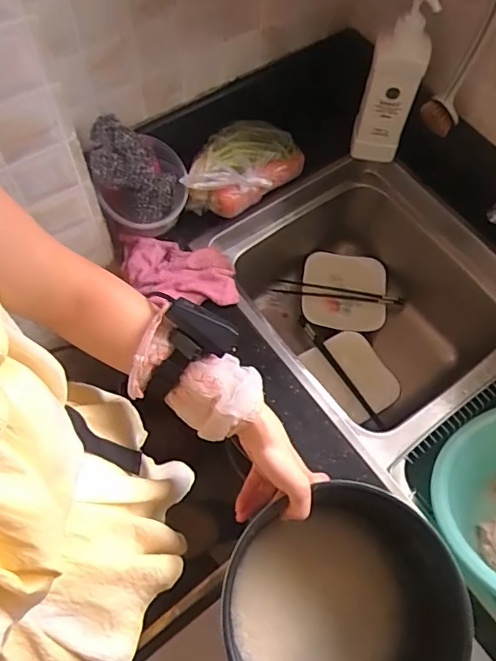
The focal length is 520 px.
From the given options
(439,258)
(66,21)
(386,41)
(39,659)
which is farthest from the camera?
(439,258)

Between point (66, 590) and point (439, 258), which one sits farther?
point (439, 258)

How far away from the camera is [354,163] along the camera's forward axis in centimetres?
95.6

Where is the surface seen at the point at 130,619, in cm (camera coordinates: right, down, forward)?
(-11.7, 28.7, 51.8)

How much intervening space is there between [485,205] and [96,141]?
25.34 inches

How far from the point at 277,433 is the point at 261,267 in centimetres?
59.1

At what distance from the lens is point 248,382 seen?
0.526 metres

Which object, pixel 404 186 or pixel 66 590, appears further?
pixel 404 186

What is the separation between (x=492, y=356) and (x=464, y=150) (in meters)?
0.351

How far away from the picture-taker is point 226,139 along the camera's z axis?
0.861 m

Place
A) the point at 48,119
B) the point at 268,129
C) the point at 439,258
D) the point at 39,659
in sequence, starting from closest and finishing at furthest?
the point at 39,659, the point at 48,119, the point at 268,129, the point at 439,258

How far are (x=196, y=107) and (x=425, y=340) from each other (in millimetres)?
623

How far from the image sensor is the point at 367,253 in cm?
110.1

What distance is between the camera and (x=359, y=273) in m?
1.099

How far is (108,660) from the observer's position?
489 millimetres

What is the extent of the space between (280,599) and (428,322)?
666mm

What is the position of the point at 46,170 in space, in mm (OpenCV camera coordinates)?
(-238, -188, 614)

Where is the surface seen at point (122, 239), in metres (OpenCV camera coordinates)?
(-0.200, -0.146, 0.832)

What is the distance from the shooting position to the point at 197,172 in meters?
0.793

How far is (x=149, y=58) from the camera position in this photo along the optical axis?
0.756m

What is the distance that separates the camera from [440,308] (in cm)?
105.9

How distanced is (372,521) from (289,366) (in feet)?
0.835
